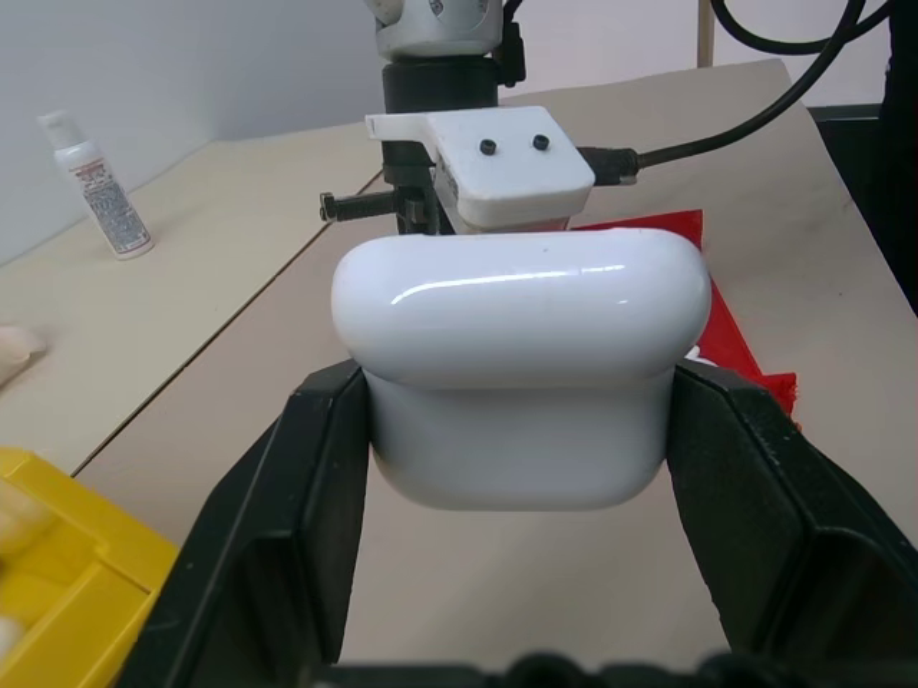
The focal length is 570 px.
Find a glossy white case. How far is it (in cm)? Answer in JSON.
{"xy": [518, 354], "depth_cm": 7.7}
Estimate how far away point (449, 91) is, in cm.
21.5
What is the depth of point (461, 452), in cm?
9.0
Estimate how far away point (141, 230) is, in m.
0.52
